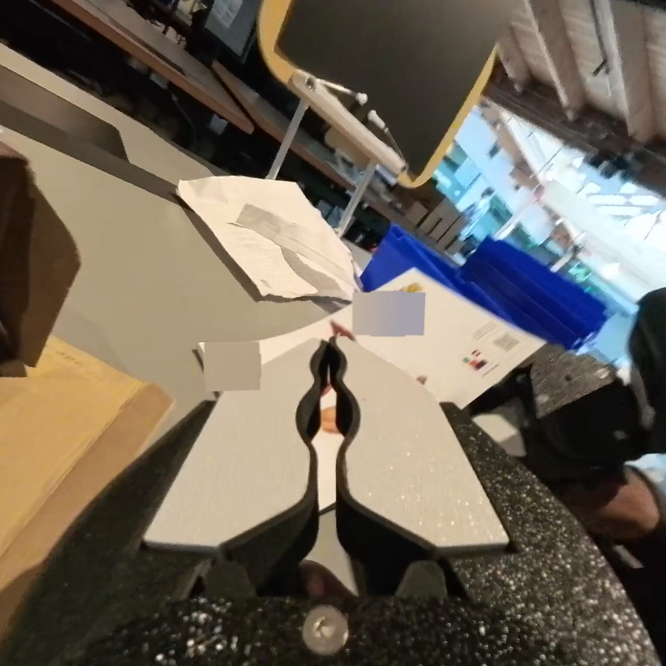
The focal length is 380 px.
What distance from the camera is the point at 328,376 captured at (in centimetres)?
12.8

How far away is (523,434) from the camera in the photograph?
0.717ft

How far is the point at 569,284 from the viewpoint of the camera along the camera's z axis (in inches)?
29.60

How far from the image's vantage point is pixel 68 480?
0.446 feet

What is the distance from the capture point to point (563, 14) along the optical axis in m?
5.088

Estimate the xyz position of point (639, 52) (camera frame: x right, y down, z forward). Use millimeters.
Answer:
(3337, -2992, 4510)

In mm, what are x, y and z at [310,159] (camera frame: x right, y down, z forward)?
(-104, -762, 1804)

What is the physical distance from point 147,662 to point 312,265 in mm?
384

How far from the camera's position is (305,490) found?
69 millimetres

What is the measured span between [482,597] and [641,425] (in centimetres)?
21.5

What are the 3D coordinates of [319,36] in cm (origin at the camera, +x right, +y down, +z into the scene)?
(-1.7, -34.7, 49.4)

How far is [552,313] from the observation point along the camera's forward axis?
29.81 inches

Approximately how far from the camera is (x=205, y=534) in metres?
0.061

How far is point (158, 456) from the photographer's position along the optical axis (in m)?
0.076

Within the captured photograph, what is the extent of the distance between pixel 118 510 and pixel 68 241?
0.367 ft

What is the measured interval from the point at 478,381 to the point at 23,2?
1.890 m

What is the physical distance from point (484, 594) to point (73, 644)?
0.058m
